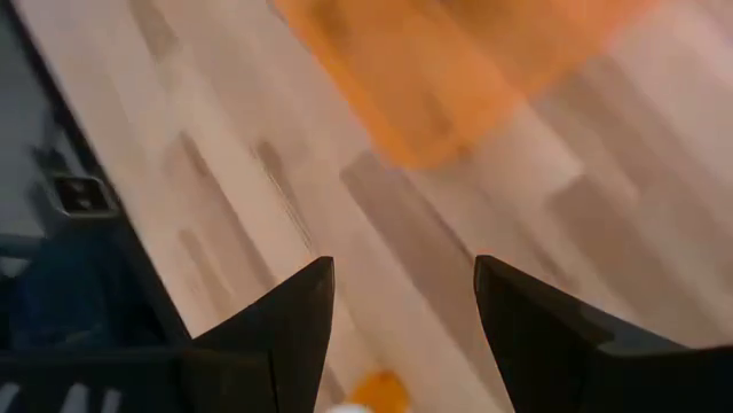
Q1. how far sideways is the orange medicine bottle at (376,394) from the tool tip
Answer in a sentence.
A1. Measured left/right from the fingertips, the orange medicine bottle at (376,394) sits 10 mm left.

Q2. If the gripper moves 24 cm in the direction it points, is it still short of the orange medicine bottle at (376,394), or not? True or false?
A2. false

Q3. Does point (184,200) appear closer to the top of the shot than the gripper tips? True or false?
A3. True.

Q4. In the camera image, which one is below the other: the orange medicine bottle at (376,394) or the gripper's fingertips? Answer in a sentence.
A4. The orange medicine bottle at (376,394) appears below the gripper's fingertips in the camera image.

